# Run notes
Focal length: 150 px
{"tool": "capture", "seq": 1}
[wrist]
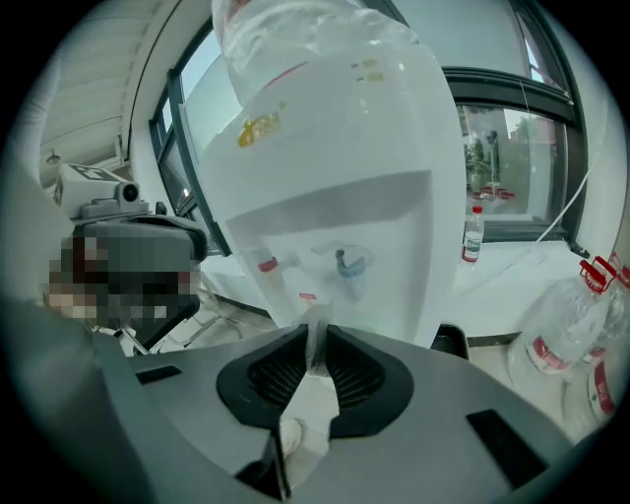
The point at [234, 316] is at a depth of 103.7 cm.
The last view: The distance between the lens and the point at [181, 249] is 6.8 cm.
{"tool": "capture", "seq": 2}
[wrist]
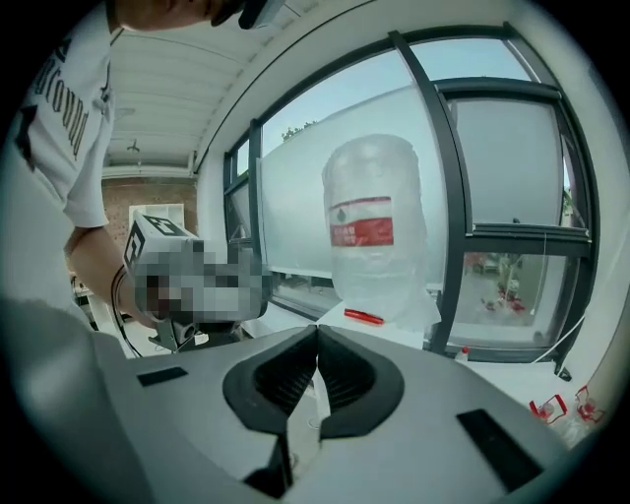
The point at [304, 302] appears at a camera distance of 145.3 cm.
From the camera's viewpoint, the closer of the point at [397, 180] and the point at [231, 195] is the point at [397, 180].
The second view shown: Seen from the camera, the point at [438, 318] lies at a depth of 26.3 cm.
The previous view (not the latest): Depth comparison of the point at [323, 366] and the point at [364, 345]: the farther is the point at [323, 366].
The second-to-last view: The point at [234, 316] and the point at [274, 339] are 122.9 cm apart.
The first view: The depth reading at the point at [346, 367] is 7.5 cm.
